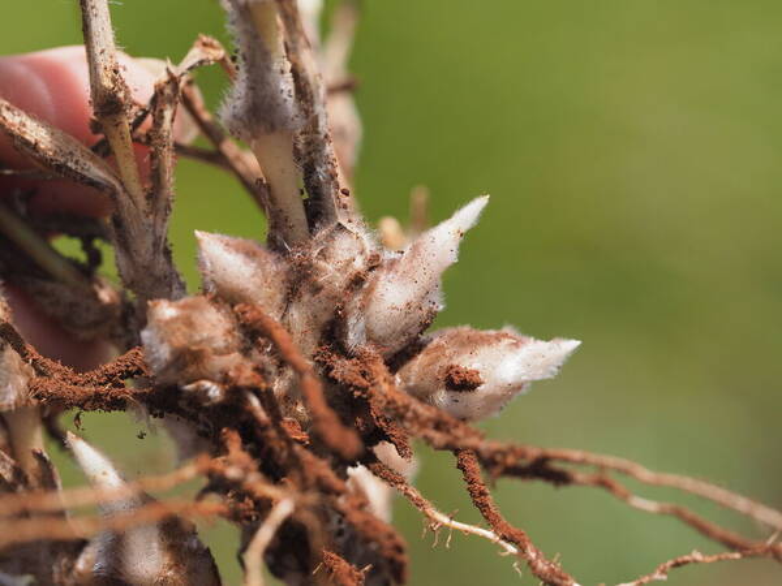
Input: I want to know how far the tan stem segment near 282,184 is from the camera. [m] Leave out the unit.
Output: 0.129
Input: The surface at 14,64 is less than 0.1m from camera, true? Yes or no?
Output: no
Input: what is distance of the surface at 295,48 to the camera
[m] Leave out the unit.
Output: 0.123
